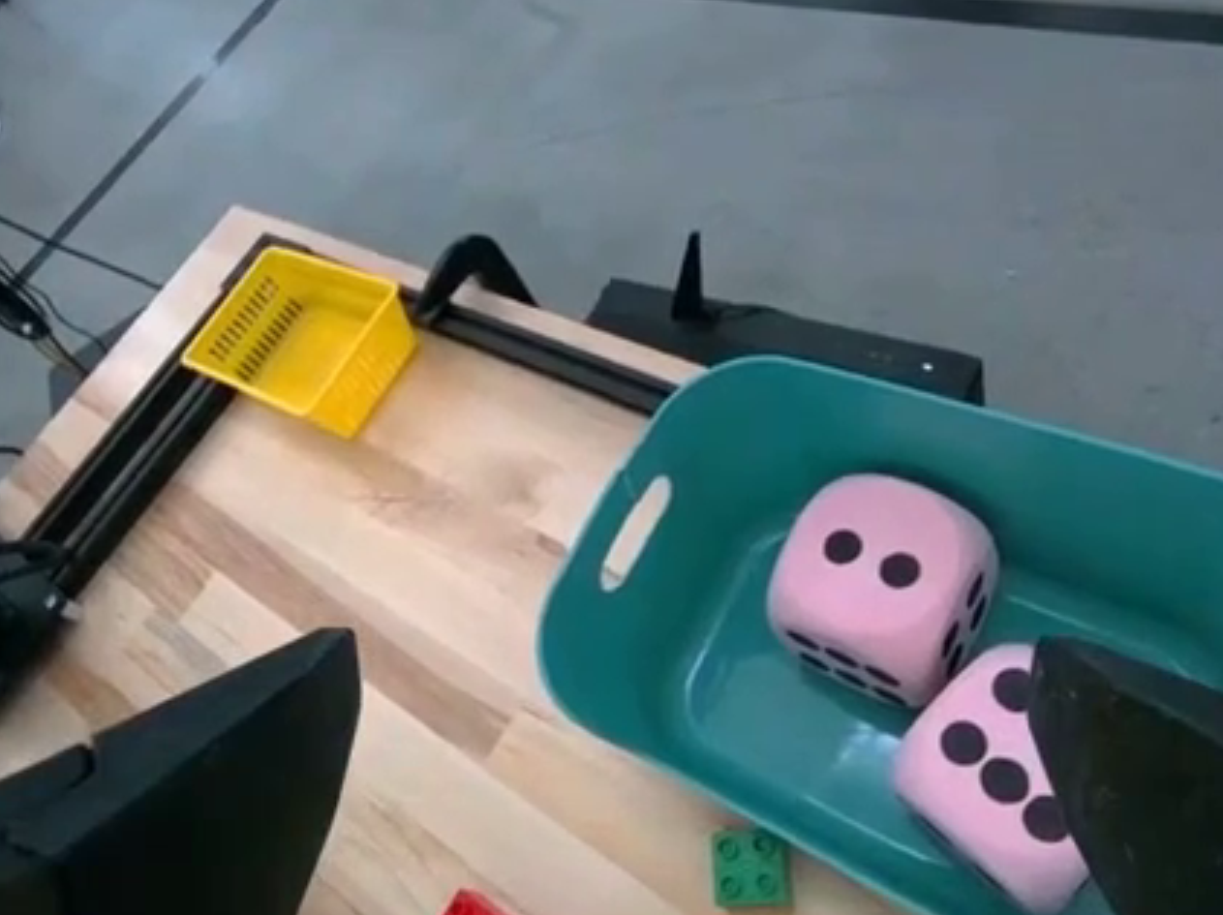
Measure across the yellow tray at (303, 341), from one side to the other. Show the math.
Actual size ≈ 11.8 cm
Opposite edges: (274, 404), (339, 265)
Size in pixels = √((339 - 274)² + (404 - 265)²) = 153 px
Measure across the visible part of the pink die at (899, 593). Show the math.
Actual size ≈ 9.6 cm
Opposite edges: (787, 537), (977, 632)
Size in pixels = √((977 - 787)² + (632 - 537)²) = 212 px
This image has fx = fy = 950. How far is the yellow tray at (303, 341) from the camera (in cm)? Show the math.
Depth = focal length · actual size / size in pixels = 950 · 11.8 / 153 = 73.3 cm
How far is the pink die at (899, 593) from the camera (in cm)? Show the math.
Depth = focal length · actual size / size in pixels = 950 · 9.6 / 212 = 43.0 cm
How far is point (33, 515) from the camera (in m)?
0.764
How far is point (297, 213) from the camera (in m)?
2.378
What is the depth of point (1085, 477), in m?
0.376
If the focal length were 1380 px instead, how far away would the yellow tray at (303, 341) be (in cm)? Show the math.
Depth = focal length · actual size / size in pixels = 1380 · 11.8 / 153 = 106.4 cm
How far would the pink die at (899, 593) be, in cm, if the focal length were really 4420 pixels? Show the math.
Depth = focal length · actual size / size in pixels = 4420 · 9.6 / 212 = 200.2 cm
